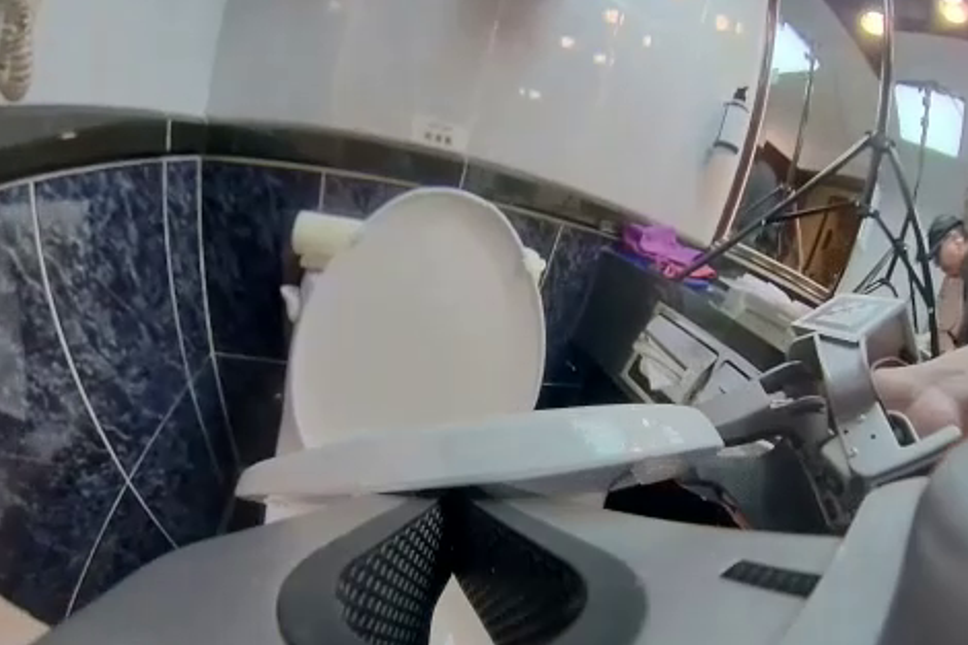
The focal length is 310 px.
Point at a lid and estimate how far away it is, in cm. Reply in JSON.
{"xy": [423, 326], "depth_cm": 40.9}
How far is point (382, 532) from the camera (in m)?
0.070
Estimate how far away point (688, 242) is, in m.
0.668
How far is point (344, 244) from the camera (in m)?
0.350
